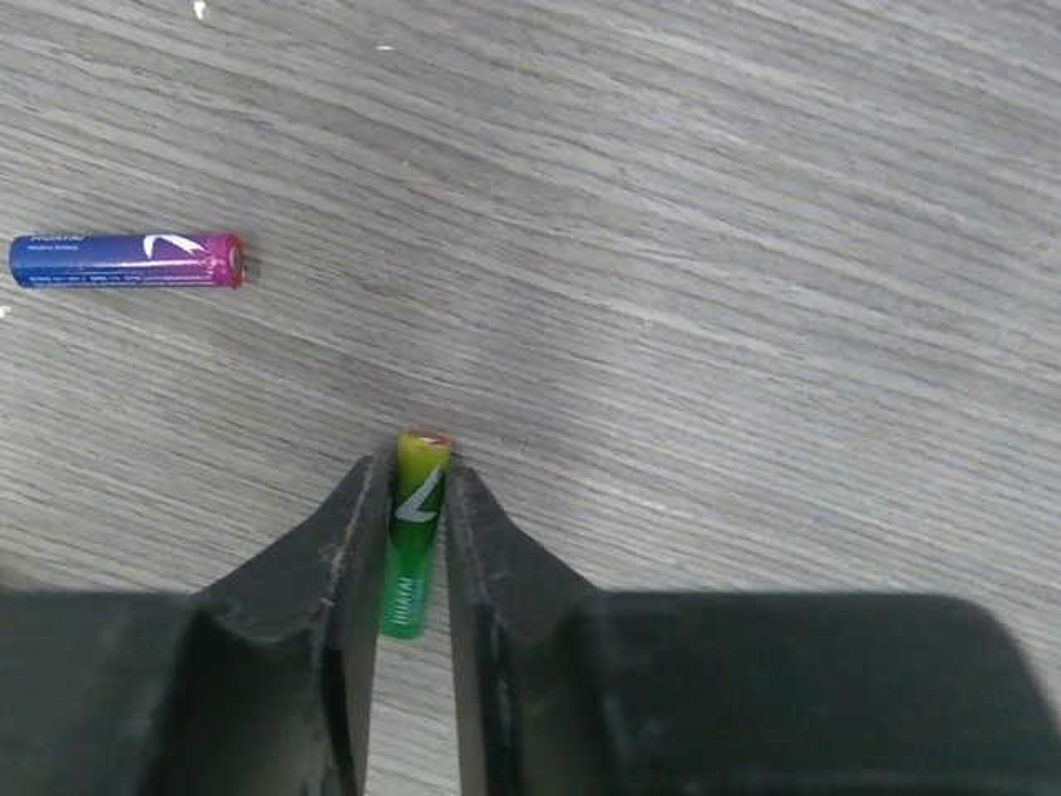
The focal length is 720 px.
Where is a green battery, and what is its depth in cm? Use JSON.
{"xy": [421, 448], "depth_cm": 14.5}
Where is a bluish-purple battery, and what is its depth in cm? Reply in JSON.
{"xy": [55, 261], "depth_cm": 13.7}
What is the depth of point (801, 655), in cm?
3.3
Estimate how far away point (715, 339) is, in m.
0.147
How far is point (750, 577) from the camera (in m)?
0.156
